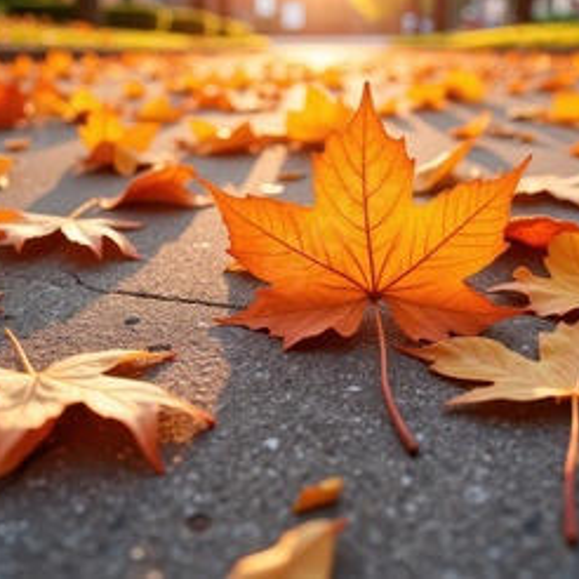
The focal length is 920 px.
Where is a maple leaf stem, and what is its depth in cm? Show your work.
Location: (389, 396)
Opposite edges: (375, 307), (408, 453)
Size in the image = √((408 - 375)² + (453 - 307)²) = 150 px
True size ≈ 4.5 cm
Depth = focal length · true size / size in the image = 920 · 4.5 / 150 = 27.6 cm
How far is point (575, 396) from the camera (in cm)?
28.9
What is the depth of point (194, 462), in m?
0.27
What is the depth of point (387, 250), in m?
0.32
